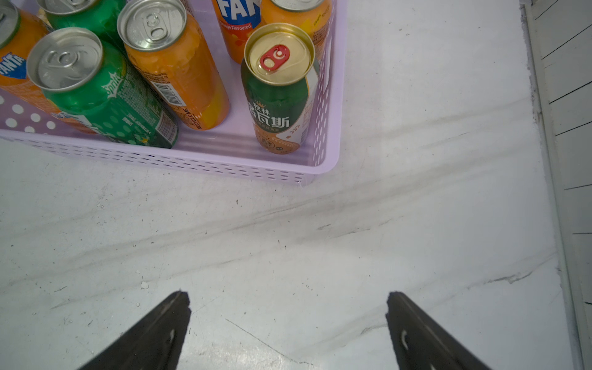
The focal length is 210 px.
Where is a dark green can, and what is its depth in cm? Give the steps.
Pixel: (85, 76)
Edges: (83, 122), (128, 62)
Apparent size = √((128 − 83)² + (122 − 62)²) = 75 px
True size ≈ 6.0 cm
Distance from the camera = focal length × true size ÷ apparent size = 210 × 6.0 ÷ 75 = 16.8 cm
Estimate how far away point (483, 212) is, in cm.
25.0
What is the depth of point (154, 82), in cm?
18.3
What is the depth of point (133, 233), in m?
0.240
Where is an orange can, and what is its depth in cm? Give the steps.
Pixel: (167, 49)
Edges: (143, 76), (208, 49)
Apparent size = √((208 − 143)² + (76 − 49)²) = 70 px
True size ≈ 5.9 cm
Distance from the camera = focal length × true size ÷ apparent size = 210 × 5.9 ÷ 70 = 17.7 cm
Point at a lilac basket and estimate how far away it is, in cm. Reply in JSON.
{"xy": [233, 145], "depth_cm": 26.5}
